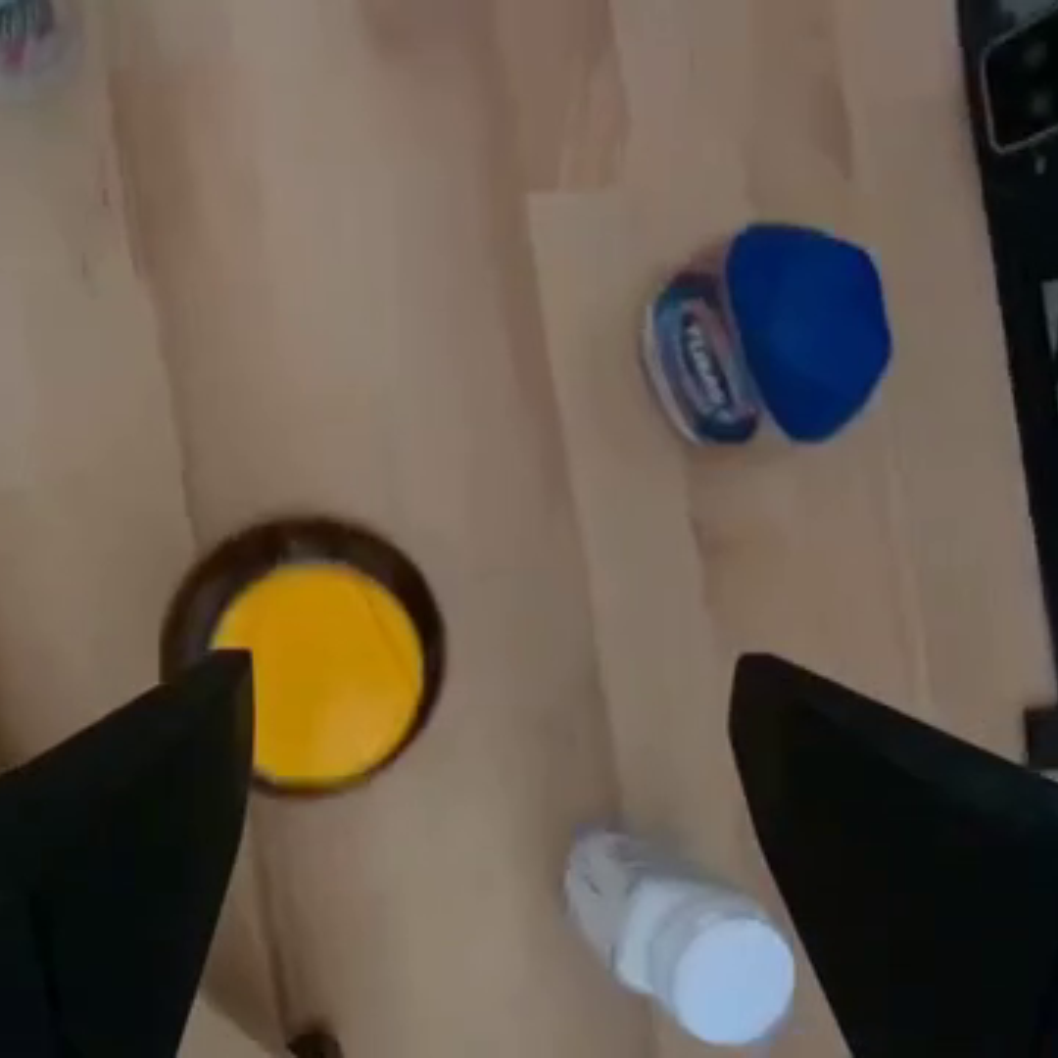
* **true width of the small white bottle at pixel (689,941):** 42 millimetres
